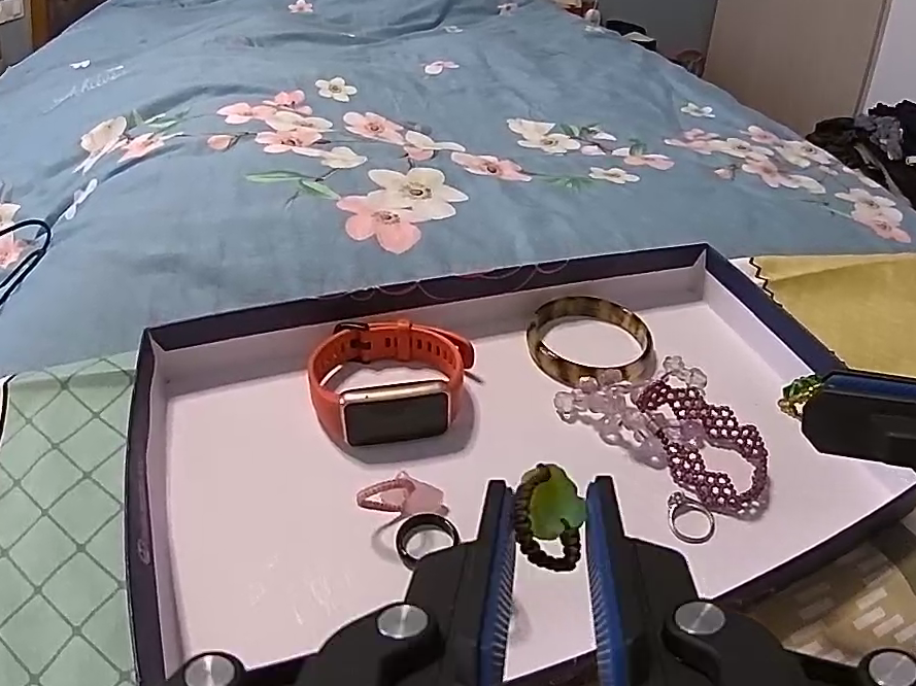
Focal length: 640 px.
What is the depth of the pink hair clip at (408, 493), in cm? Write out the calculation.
Physical size: about 3.0 cm
Opposite edges: (361, 489), (444, 497)
Apparent size = sqrt((444 - 361)^2 + (497 - 489)^2) = 83 px
Depth = focal length * physical size / apparent size = 640 * 3.0 / 83 = 23.1 cm
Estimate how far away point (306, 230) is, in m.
0.46
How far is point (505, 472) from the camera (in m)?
0.24
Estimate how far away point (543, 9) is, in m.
1.59
